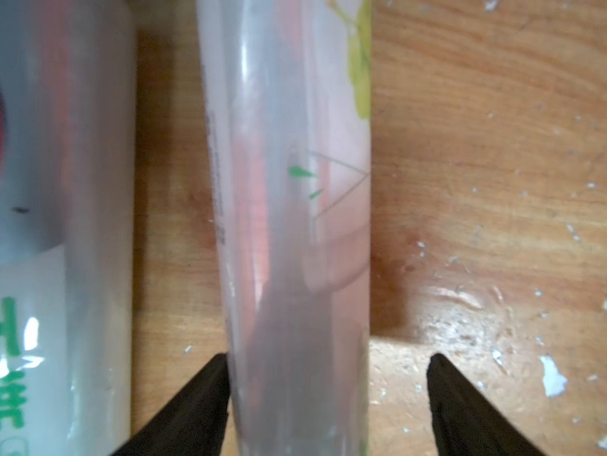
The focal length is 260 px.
Camera view: the plastic-wrap roll located at column 46, row 54 left or right of the gripper?
left

Where along the depth axis is the plastic-wrap roll located at column 46, row 54, counting from the camera? Roughly is fine. Don't use digits.
seven centimetres

